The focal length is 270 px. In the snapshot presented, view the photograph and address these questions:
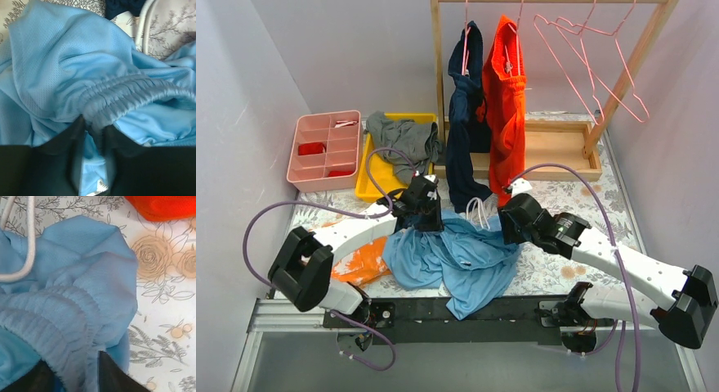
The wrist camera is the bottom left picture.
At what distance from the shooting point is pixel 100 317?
0.551ft

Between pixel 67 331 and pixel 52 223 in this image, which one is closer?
pixel 67 331

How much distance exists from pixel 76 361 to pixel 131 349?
5.55 inches

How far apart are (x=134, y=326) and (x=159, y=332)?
25 mm

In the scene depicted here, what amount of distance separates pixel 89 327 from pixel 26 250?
114 millimetres

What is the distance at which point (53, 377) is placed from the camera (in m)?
0.119

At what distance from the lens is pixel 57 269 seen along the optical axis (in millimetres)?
215

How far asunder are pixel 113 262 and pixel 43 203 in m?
0.106

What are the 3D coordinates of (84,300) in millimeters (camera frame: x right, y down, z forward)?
(-8, 4, 164)

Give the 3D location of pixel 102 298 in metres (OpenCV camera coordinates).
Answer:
(0.002, 0.003, 0.173)

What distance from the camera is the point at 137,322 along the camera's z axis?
0.268 meters

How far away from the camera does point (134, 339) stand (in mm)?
268

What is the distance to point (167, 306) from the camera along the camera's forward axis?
0.881 feet

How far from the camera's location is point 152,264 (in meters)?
0.267

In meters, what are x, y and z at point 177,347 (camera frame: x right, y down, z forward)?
(0.079, 0.053, 0.270)

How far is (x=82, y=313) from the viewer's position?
0.156 metres

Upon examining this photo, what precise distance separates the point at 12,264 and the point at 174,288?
0.500ft

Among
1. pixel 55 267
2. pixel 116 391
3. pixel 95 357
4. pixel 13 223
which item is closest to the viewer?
pixel 116 391

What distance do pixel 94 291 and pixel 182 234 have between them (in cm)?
13.4

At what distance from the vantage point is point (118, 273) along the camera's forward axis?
0.198m

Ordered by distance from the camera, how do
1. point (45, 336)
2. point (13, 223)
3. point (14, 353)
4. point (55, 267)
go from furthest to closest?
point (13, 223)
point (55, 267)
point (14, 353)
point (45, 336)

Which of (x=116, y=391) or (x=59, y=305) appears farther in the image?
(x=59, y=305)

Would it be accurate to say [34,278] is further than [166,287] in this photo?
No
